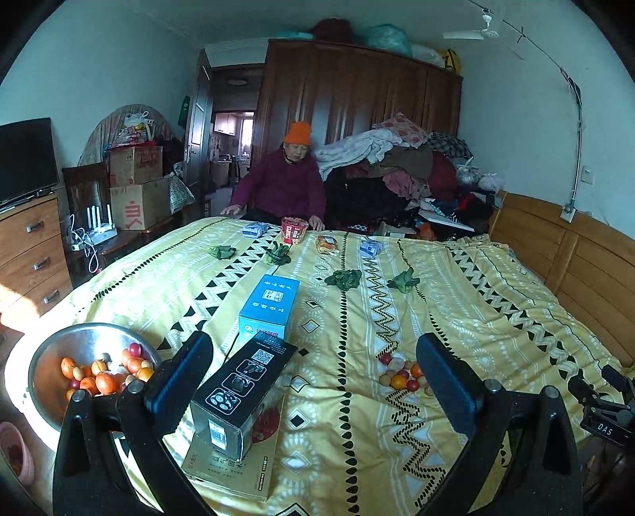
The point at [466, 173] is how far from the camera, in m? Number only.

1.400

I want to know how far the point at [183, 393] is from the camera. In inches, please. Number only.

2.9

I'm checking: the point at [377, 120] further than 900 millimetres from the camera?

yep

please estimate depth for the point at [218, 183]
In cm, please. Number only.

515.8

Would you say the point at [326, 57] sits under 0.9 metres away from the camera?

nope

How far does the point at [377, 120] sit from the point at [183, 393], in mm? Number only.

2312

